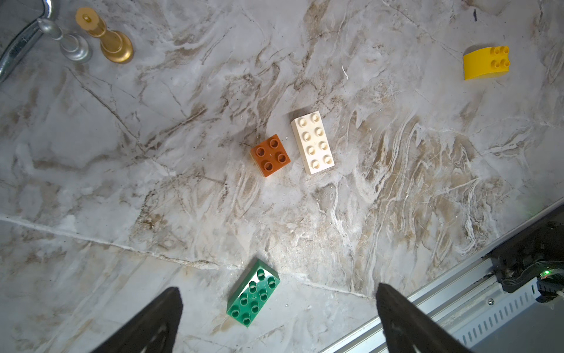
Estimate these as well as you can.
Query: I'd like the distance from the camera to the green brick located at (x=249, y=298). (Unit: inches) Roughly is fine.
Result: Its depth is about 9 in.
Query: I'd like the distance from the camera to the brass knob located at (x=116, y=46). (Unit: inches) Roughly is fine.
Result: Its depth is about 8 in.
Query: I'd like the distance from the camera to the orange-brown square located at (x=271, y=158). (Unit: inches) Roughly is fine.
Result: Its depth is about 8 in.
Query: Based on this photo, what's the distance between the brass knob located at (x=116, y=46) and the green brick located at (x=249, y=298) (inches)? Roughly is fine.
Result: roughly 11 in
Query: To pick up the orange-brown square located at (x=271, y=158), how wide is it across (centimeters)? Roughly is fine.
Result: Around 3 cm, I'd say.
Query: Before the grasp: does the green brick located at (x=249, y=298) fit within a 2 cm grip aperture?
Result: nope
